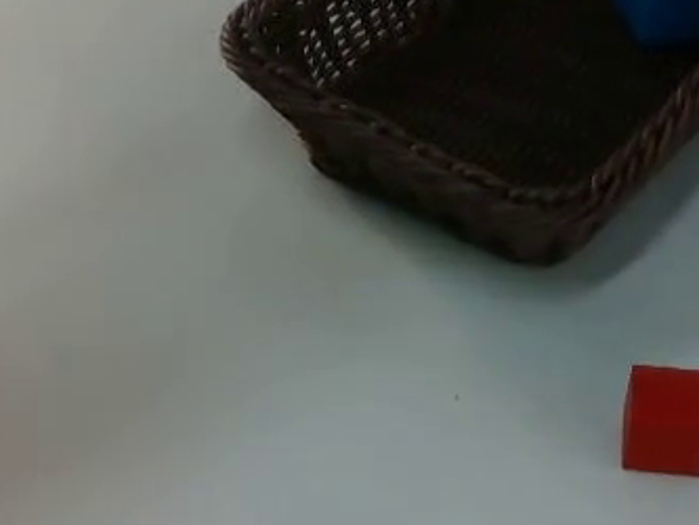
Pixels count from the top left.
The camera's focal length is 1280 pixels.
The distance from the spot at pixel <181, 379> to the basket located at <429, 166> is 12.8 cm.
The basket located at <429, 166> has a depth from the camera of 48.6 cm.
The distance from the camera to the spot at pixel <567, 110> is 59.2 cm.
The scene depth at the spot at pixel <181, 379> is 50.4 cm.
The depth of the spot at pixel <9, 162> is 60.0 cm.
From where the picture was taken, the spot at pixel <328, 82> is about 59.3 cm away.
Looking at the spot at pixel <192, 431> and the spot at pixel <154, 80>, the camera sits closer to the spot at pixel <192, 431>.
